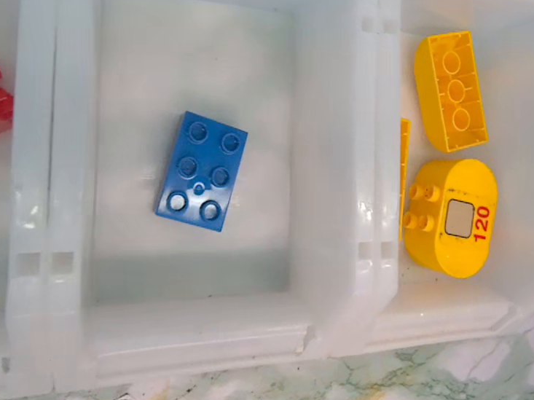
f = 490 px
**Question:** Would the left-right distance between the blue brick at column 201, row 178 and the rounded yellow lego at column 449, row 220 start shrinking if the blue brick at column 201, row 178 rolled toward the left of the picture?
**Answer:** no

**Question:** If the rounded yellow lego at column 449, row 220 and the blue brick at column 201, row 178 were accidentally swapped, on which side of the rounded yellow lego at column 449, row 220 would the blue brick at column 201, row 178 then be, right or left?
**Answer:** right

